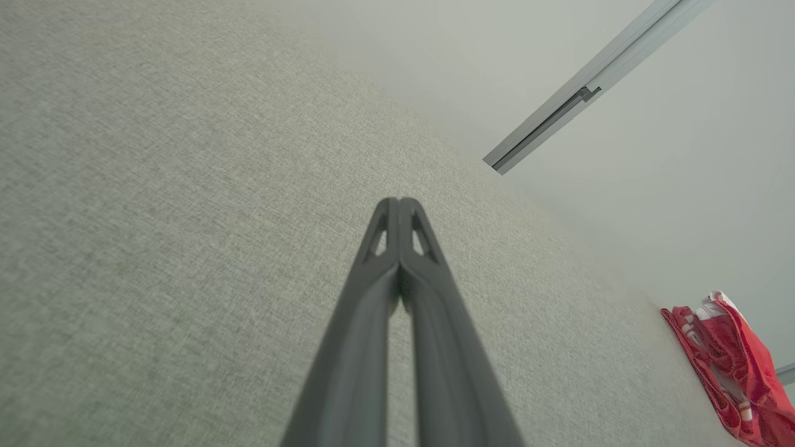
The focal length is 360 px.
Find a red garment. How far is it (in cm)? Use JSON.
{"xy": [725, 350], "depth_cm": 42.7}
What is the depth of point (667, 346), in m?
0.428
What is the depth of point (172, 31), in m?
0.246
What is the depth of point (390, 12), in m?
0.653
